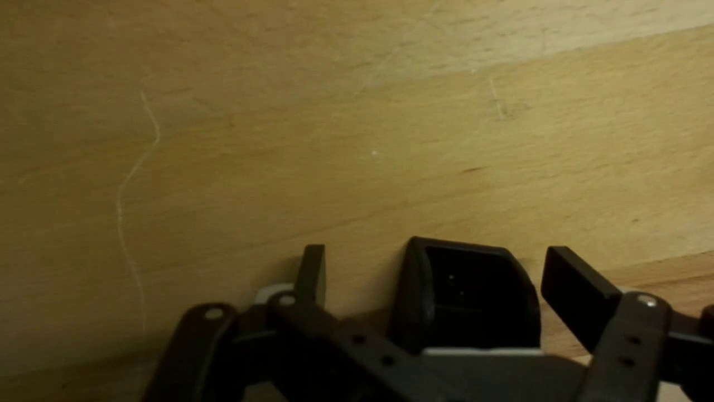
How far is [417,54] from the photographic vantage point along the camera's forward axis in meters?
0.142

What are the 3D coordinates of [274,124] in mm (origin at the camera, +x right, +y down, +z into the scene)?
(-31, -29, 149)

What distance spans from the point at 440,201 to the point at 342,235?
42 millimetres

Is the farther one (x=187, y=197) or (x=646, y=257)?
(x=646, y=257)

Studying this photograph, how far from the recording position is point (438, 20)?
0.454 feet

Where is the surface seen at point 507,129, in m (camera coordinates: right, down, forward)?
(0.056, -0.028, 0.154)

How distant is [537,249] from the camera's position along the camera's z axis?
0.174 m

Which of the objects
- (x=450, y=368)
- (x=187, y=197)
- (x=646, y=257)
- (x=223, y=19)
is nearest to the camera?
(x=450, y=368)

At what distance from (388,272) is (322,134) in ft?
0.212

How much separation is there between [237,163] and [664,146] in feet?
0.538

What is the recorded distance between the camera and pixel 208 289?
173 millimetres

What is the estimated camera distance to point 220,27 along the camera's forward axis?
13.7cm

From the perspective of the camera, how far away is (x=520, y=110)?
0.151 metres

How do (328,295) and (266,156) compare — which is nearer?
(266,156)

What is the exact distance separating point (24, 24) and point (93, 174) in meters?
0.052

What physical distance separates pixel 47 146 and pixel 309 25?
0.104m

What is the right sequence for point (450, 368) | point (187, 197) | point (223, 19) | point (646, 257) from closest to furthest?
point (450, 368), point (223, 19), point (187, 197), point (646, 257)

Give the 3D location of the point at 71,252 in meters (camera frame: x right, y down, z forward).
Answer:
(-0.115, 0.020, 0.163)

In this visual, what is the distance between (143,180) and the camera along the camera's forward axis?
0.507 ft

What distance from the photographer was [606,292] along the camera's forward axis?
12.5cm

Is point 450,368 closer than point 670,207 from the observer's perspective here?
Yes

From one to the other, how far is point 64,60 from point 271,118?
0.070 metres

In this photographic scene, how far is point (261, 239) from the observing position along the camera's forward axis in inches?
6.54
